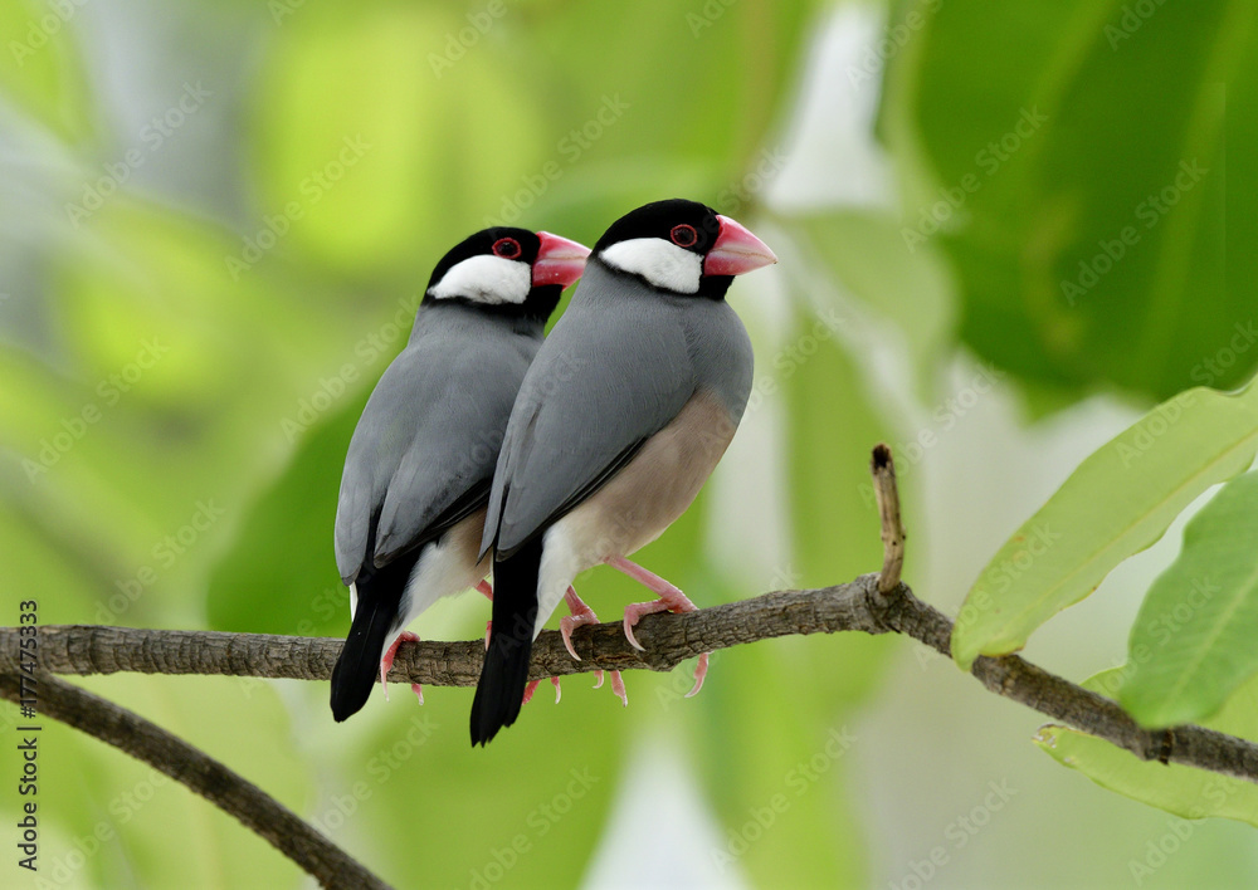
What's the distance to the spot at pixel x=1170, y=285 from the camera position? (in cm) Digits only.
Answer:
46.1
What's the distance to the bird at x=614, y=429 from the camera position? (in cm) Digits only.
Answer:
41.7
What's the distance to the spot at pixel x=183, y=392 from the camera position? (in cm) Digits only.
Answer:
56.5
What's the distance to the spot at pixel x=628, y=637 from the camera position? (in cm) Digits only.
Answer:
40.9
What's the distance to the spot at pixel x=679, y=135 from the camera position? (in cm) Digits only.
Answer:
50.4
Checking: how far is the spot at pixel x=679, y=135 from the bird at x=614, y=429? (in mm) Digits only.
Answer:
121
